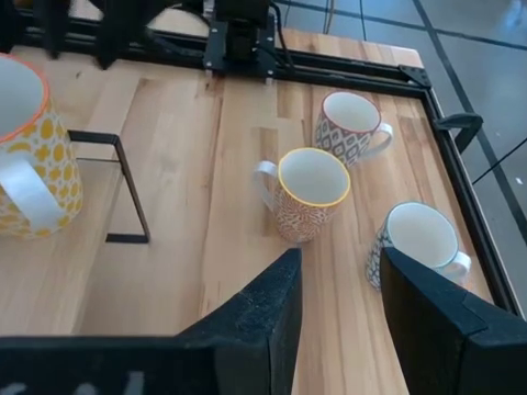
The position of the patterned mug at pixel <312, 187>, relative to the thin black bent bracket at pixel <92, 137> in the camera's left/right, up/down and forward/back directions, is 17.6cm to the right, 3.4cm down and 15.2cm forward.
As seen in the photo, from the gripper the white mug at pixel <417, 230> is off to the right.
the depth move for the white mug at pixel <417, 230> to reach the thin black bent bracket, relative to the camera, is closer
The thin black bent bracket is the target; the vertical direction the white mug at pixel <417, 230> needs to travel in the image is up.
